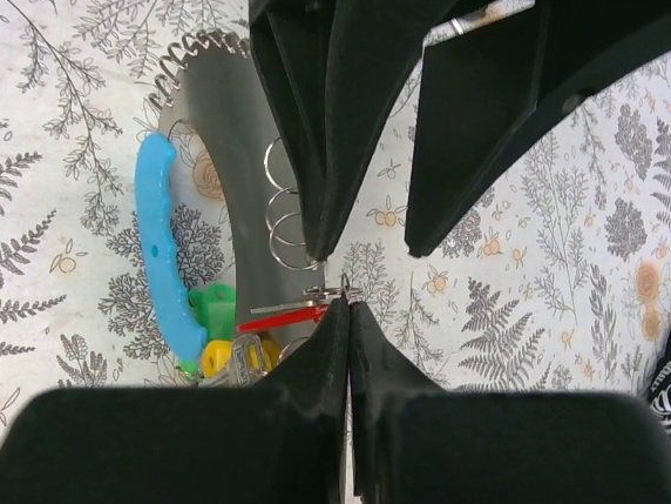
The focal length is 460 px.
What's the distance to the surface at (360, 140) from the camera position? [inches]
~4.5 in
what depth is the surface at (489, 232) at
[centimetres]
~35.0 cm
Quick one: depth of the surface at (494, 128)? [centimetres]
~13.1 cm
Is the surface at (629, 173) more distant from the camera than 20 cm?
yes
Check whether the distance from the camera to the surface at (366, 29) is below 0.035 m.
no
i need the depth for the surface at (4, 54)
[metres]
~0.227 m
